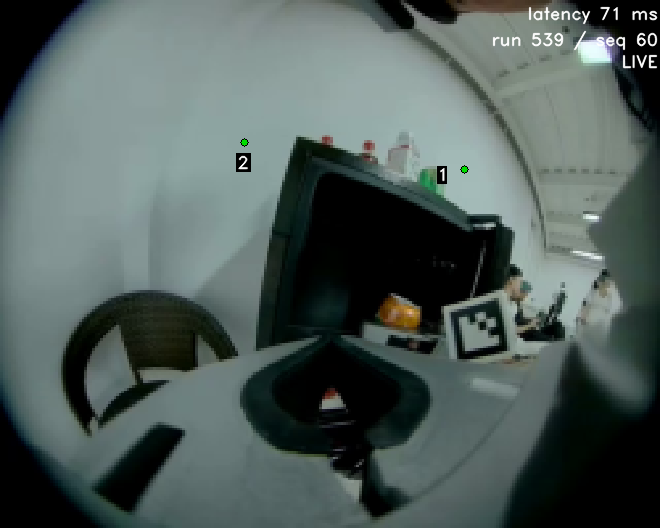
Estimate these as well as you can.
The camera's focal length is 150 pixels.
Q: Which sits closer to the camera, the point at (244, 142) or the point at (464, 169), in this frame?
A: The point at (244, 142)
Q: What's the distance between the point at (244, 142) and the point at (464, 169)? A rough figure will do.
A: Around 122cm
